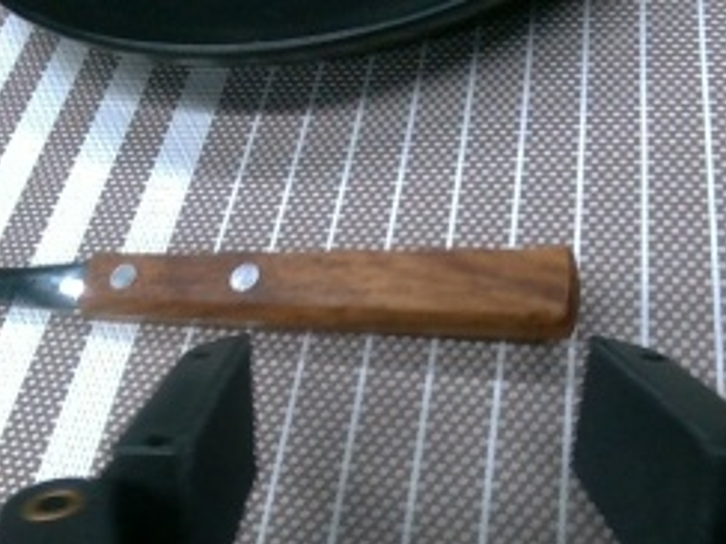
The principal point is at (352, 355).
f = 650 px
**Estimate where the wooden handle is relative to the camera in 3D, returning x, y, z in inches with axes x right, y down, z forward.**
(0.6, -0.4, 4.5)

